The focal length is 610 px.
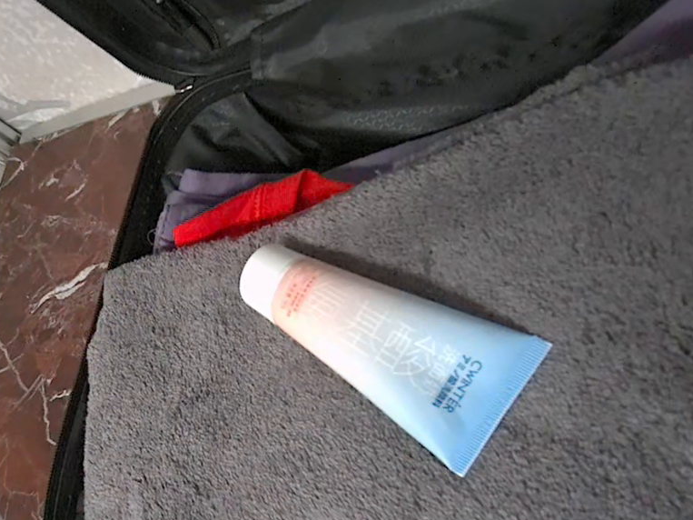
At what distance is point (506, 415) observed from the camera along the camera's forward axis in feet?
0.794

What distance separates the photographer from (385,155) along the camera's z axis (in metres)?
0.383

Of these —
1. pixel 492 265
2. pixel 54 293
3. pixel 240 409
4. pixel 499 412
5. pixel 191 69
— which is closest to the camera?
pixel 499 412

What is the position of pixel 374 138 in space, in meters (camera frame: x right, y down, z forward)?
(0.011, -0.068, 0.414)

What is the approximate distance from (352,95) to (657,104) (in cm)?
17.5

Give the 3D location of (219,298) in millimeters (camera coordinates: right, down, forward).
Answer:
(-69, 20, 330)

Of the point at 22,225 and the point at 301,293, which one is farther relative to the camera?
the point at 22,225

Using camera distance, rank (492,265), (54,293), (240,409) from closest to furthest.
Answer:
(492,265) → (240,409) → (54,293)

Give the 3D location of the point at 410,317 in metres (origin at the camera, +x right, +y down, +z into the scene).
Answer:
(0.022, 0.023, 0.265)

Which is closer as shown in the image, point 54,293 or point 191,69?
point 191,69

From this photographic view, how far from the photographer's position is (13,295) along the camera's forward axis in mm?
612

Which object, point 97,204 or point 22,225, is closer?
point 97,204

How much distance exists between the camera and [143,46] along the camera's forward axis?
39.7cm

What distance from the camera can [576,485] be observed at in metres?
0.224

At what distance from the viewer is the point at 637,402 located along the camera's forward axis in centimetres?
22.8

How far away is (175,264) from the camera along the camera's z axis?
0.343 meters

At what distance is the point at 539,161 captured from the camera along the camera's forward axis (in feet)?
0.856

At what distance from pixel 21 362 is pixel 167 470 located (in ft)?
1.205

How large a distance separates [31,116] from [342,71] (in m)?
0.555

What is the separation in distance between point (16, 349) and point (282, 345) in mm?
410

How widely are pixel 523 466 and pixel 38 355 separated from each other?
0.482 m

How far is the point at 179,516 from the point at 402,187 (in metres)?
0.170

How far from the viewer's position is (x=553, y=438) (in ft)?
0.767
